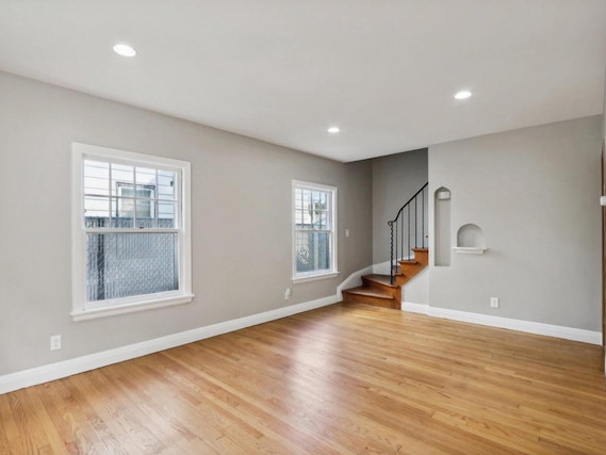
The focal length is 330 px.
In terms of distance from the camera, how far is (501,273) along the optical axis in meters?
4.60

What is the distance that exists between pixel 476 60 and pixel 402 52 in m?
0.62

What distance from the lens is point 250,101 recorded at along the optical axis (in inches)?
133

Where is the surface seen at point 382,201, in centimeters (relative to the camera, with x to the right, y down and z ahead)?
(164, -53, 698)

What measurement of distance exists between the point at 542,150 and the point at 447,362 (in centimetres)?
294

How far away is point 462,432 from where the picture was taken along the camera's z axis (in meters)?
2.21

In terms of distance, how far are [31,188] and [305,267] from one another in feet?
12.9

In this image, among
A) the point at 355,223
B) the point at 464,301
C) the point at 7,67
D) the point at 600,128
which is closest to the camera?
the point at 7,67

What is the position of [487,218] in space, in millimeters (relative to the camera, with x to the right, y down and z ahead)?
(2525, -118, 4704)

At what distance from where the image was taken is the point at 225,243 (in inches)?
170

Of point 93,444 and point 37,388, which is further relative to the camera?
point 37,388

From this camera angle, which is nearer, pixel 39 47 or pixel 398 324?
pixel 39 47

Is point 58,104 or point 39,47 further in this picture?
point 58,104

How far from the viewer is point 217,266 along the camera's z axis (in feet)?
13.8

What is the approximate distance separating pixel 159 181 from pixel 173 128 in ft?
2.08

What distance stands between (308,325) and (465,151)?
3.34m

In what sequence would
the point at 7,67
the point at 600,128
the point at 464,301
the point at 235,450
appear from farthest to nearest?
the point at 464,301 → the point at 600,128 → the point at 7,67 → the point at 235,450

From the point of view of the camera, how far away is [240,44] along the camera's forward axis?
2.34 metres

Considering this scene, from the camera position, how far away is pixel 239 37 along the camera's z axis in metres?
2.26

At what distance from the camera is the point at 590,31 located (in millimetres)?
2290

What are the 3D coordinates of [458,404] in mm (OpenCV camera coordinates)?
(1163, 1328, 2559)

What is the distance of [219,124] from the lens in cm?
403

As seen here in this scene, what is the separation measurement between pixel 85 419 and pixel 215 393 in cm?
90
